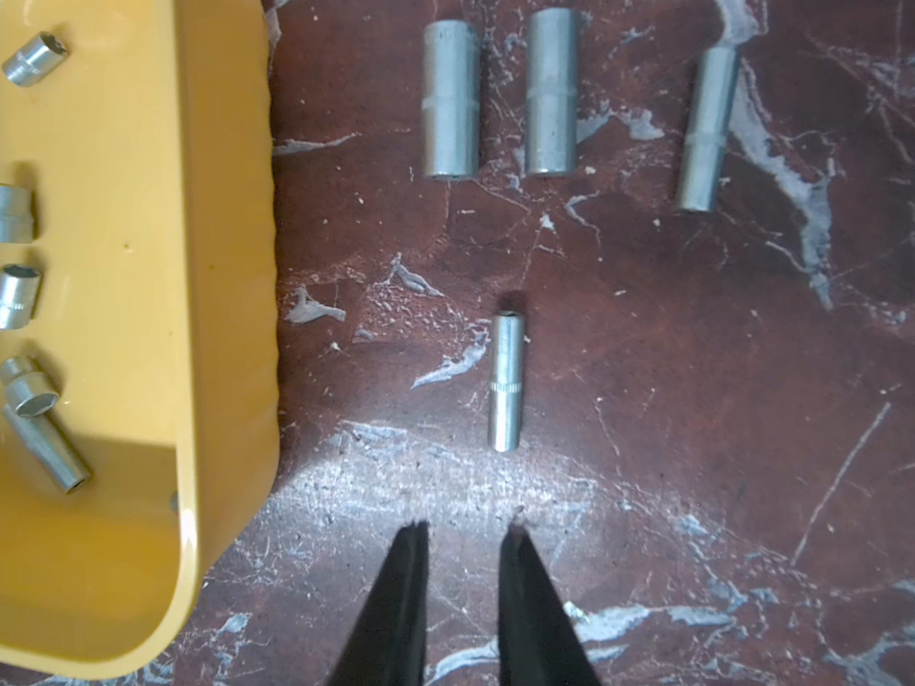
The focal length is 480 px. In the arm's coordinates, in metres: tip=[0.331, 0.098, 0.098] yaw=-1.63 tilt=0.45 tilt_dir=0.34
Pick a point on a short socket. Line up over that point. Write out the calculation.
Short socket: pixel (28, 392)
Spot straight below the gripper: (504, 414)
Gap right in the picture ≈ -0.206 m
Gap up in the picture ≈ -0.002 m
Picture right, in the arm's axes = (cos(yaw), sin(yaw)) = (cos(-1.63), sin(-1.63)) = (-0.059, -0.998)
Picture up, in the arm's axes = (-sin(yaw), cos(yaw)) = (0.998, -0.059)
Move = gap right × picture right + gap up × picture up = -0.206 × (-0.059, -0.998) + (-0.002) × (0.998, -0.059) = (0.010, 0.206) m
Goal = tip + move = (0.331, 0.098) + (0.010, 0.206) = (0.341, 0.304) m
Distance to move = √(0.010² + 0.206²) = 0.206 m
Lined up to begin with (within 0.02 m)? 0.206 ≥ 0.02, so no
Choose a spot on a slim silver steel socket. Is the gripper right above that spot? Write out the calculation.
Slim silver steel socket: pixel (509, 324)
Spot straight below the gripper: (504, 414)
Gap right in the picture ≈ 0.002 m
Gap up in the picture ≈ 0.032 m
Picture right, in the arm's axes = (cos(yaw), sin(yaw)) = (cos(-1.63), sin(-1.63)) = (-0.059, -0.998)
Picture up, in the arm's axes = (-sin(yaw), cos(yaw)) = (0.998, -0.059)
Move = gap right × picture right + gap up × picture up = 0.002 × (-0.059, -0.998) + 0.032 × (0.998, -0.059) = (0.032, -0.004) m
Goal = tip + move = (0.331, 0.098) + (0.032, -0.004) = (0.363, 0.094) m
Distance to move = √(0.032² + (-0.004)²) = 0.032 m
Lined up (within 0.02 m)? 0.032 ≥ 0.02, so no
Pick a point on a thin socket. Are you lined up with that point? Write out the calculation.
Thin socket: pixel (552, 32)
Spot straight below the gripper: (504, 414)
Gap right in the picture ≈ 0.016 m
Gap up in the picture ≈ 0.121 m
Picture right, in the arm's axes = (cos(yaw), sin(yaw)) = (cos(-1.63), sin(-1.63)) = (-0.059, -0.998)
Picture up, in the arm's axes = (-sin(yaw), cos(yaw)) = (0.998, -0.059)
Move = gap right × picture right + gap up × picture up = 0.016 × (-0.059, -0.998) + 0.121 × (0.998, -0.059) = (0.120, -0.023) m
Goal = tip + move = (0.331, 0.098) + (0.120, -0.023) = (0.451, 0.075) m
Distance to move = √(0.120² + (-0.023)²) = 0.122 m
Lined up (within 0.02 m)? 0.122 ≥ 0.02, so no
